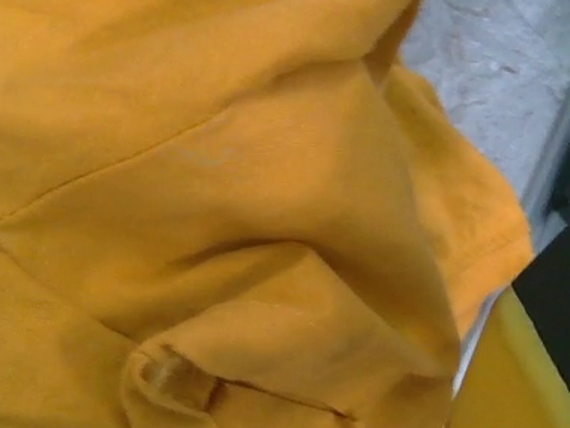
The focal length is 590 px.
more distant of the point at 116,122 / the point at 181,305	the point at 181,305
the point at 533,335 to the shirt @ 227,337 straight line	62 millimetres
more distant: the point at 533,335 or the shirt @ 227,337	the shirt @ 227,337
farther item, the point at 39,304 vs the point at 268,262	the point at 268,262
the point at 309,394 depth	166 millimetres
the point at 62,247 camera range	125 millimetres
